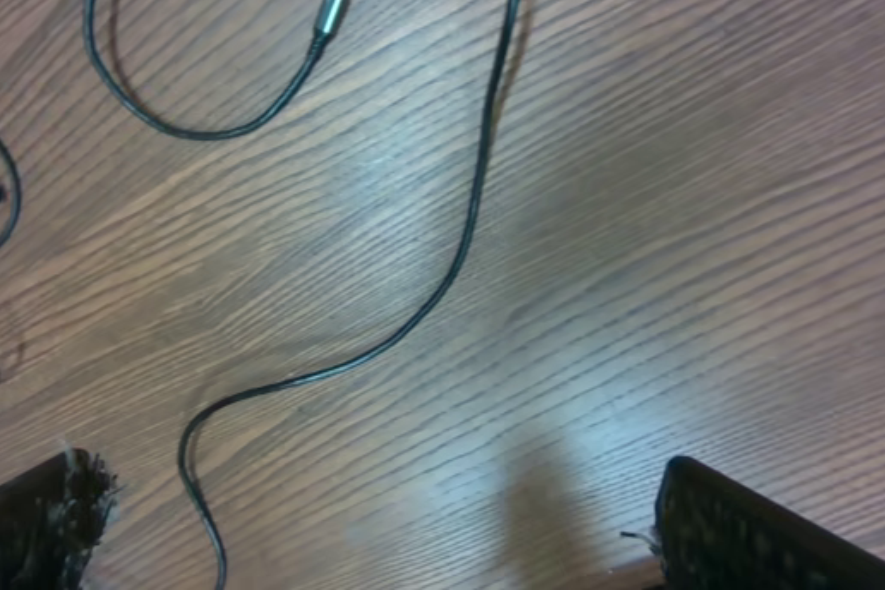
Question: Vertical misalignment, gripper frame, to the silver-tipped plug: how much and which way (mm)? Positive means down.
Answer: -81

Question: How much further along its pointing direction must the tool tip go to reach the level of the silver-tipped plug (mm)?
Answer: 250

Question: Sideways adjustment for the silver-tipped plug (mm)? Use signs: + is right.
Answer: -30

